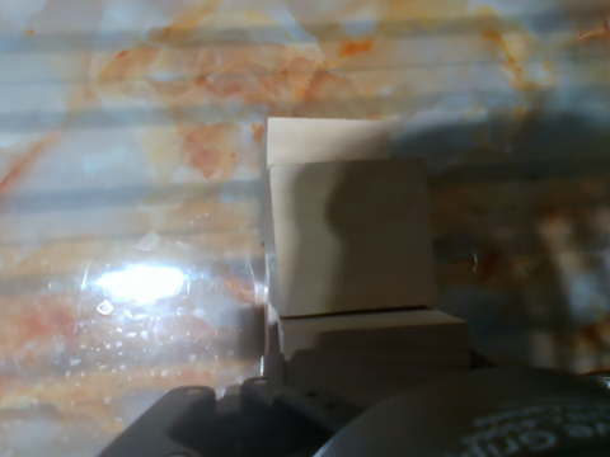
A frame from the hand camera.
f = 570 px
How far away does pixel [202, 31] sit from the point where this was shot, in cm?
33.3 cm

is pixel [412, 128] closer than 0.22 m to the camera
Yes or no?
No

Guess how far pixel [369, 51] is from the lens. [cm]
34.7 cm

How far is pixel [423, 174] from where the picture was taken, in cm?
23.1 cm

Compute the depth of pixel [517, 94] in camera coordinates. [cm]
35.9 cm

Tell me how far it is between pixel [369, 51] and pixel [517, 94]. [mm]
95 mm

